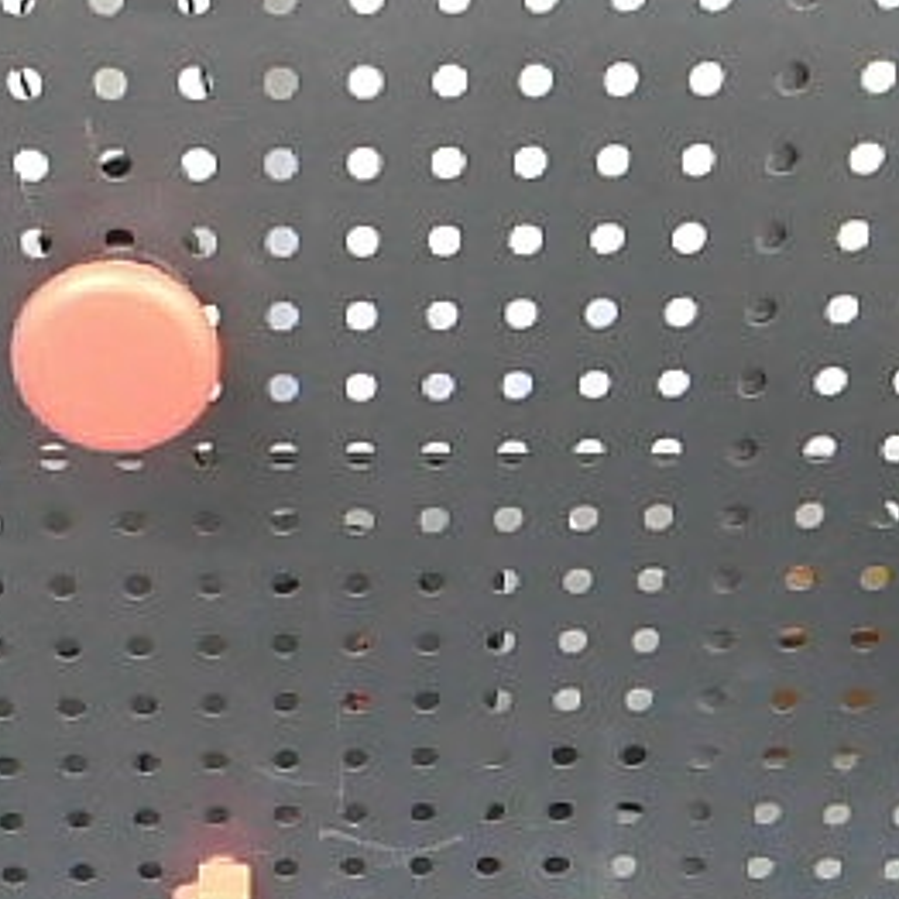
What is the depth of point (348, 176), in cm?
32.2
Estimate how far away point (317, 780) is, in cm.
38.6
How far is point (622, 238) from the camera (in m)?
0.325
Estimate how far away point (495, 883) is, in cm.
40.0
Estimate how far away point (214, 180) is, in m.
0.322
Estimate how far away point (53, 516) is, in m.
0.352
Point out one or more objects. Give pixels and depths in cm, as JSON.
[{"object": "black perforated pegboard panel", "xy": [80, 427], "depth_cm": 31.9}]
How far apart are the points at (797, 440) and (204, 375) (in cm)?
12.5
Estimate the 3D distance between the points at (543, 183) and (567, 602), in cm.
9.5
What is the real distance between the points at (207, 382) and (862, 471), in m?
0.141
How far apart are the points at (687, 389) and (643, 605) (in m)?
0.052
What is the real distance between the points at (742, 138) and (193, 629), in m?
0.153
